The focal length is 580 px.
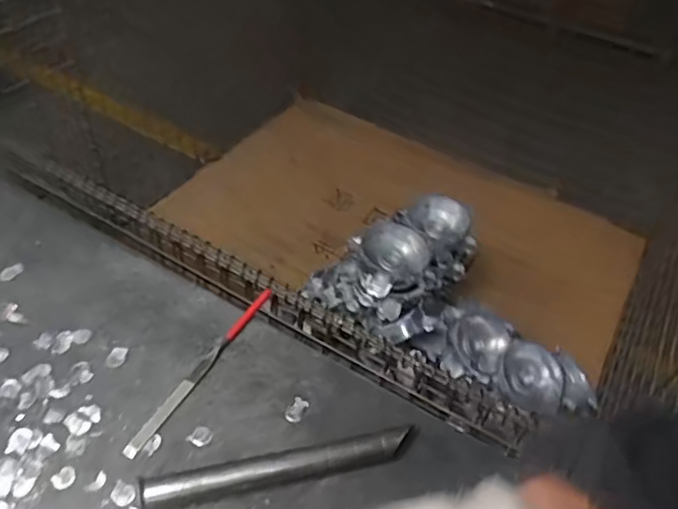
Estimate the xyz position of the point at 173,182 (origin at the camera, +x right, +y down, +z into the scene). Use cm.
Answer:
(-49.3, -21.5, 172.0)

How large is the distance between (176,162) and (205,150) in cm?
9.4

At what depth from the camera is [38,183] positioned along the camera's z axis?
1113 millimetres

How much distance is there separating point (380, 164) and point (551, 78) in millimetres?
535

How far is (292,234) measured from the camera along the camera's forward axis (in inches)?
62.04

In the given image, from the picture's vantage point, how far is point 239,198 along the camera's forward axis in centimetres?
170.3

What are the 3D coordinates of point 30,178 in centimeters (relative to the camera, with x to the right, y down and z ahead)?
(-59.3, -14.6, 111.0)

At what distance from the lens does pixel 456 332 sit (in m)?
1.119

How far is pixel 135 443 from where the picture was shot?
0.419 metres

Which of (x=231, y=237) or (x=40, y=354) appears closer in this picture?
(x=40, y=354)

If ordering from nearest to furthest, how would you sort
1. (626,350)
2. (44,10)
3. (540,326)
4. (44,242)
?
(44,242) → (44,10) → (626,350) → (540,326)

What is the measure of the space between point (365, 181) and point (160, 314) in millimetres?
1314

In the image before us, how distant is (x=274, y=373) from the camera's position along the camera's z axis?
466 millimetres

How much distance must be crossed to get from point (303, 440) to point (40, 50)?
1.048m

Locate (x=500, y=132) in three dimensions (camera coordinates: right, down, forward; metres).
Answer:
(0.494, -0.374, 1.772)

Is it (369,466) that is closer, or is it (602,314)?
(369,466)

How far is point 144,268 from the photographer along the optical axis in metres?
0.534

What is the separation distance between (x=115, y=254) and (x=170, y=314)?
0.096 meters

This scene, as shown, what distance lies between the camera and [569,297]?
58.43 inches

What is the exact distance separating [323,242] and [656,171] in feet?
3.466

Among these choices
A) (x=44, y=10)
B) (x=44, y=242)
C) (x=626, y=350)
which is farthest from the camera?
(x=626, y=350)

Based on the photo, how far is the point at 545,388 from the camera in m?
1.097

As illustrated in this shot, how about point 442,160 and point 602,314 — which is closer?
point 602,314
